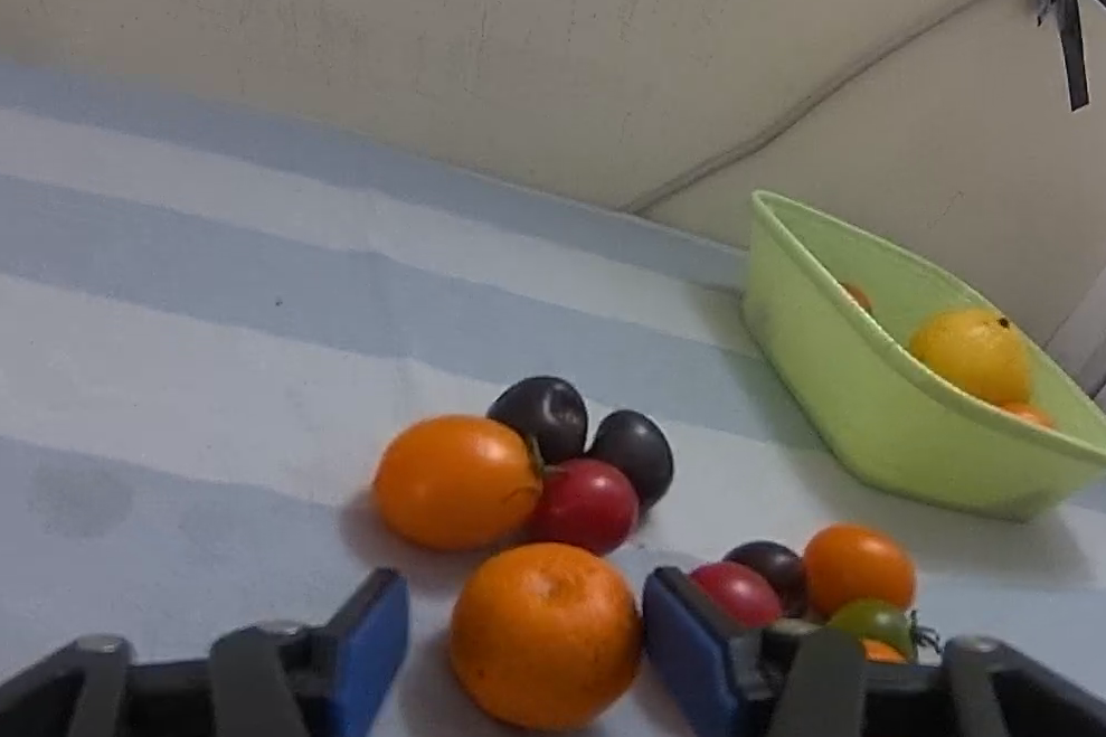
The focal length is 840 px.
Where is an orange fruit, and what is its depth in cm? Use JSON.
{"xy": [546, 629], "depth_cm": 14.7}
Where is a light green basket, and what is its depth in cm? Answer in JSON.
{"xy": [894, 421], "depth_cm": 27.5}
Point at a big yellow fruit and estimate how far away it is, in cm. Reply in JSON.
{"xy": [974, 350], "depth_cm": 33.5}
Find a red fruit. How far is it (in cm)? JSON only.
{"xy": [588, 507], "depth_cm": 19.0}
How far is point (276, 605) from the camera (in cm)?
15.8
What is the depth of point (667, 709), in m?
0.176
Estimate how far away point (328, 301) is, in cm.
24.9
